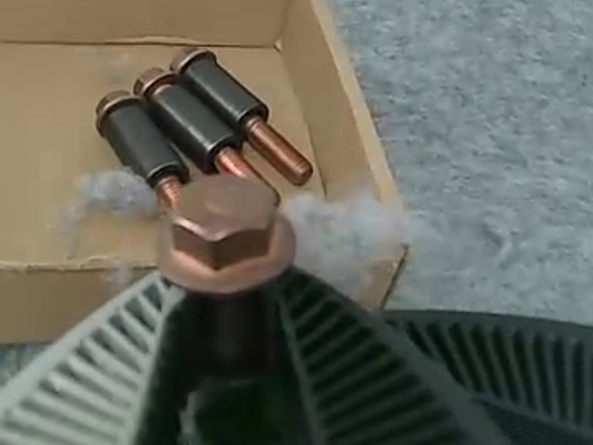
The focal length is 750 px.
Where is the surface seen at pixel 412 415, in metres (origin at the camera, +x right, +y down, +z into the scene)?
(0.013, 0.022, 0.087)

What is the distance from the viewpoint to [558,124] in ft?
0.920

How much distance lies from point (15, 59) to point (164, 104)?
6.8cm

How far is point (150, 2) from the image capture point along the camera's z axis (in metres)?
0.282

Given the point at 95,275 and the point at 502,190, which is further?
the point at 502,190

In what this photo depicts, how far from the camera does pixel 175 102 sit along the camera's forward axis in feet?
0.813

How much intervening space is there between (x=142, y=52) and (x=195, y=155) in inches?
2.67

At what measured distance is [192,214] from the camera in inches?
4.21

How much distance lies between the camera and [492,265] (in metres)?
0.235

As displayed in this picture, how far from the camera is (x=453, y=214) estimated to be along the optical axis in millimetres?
246

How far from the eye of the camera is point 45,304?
0.629 ft

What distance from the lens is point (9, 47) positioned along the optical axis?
0.276 meters

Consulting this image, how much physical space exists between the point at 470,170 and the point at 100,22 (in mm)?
150

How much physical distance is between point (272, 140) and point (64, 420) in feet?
0.549

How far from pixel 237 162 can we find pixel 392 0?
0.133m

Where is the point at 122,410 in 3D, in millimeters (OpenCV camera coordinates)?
(-20, 22, 90)

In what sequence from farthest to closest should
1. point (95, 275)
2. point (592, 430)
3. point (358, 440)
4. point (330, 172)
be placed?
point (330, 172) → point (95, 275) → point (592, 430) → point (358, 440)

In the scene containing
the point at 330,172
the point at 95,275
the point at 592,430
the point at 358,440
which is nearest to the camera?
the point at 358,440

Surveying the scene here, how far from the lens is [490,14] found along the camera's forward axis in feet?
1.086

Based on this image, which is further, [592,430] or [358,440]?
[592,430]

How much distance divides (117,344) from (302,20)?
8.06 inches

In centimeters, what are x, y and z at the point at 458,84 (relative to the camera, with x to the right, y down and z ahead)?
(6.4, -5.4, 29.3)

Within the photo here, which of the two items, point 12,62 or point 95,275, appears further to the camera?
point 12,62
